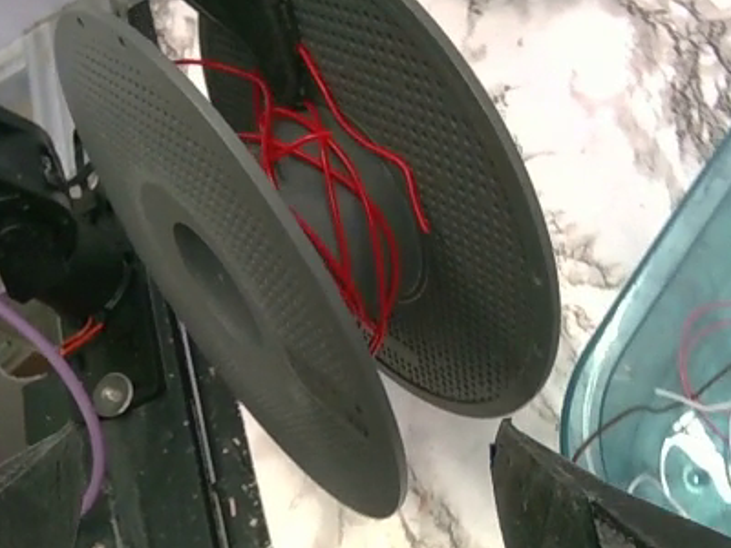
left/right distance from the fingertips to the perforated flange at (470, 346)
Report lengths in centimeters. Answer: Should be 6.3 cm to the right.
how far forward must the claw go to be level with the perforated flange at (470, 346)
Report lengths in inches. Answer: It's 3.5 in.
